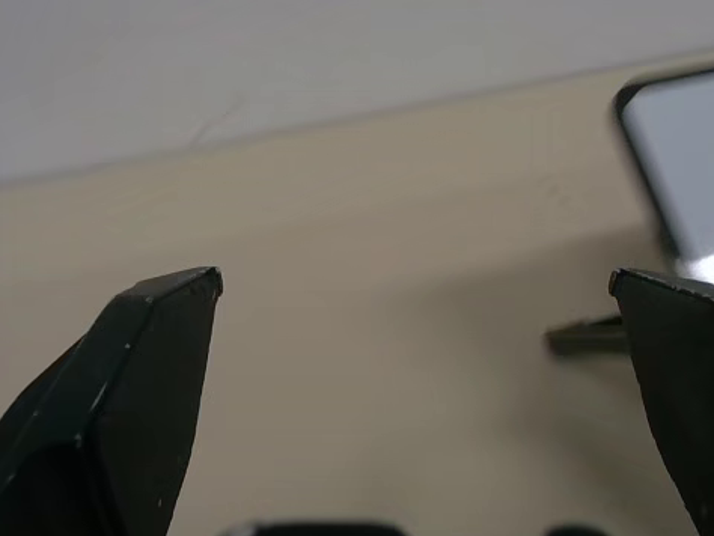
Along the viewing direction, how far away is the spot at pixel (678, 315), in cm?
Close to 8.3 cm.
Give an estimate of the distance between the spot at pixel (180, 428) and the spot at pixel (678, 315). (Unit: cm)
Roughly 7.2 cm in a straight line.
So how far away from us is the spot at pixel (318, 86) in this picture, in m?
I'd say 0.474 m.
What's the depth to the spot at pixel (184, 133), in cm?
Looks like 48.3 cm.
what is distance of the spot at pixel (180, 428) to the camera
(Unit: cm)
The camera is 8.3 cm from the spot at pixel (180, 428).
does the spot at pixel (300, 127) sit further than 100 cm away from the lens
no
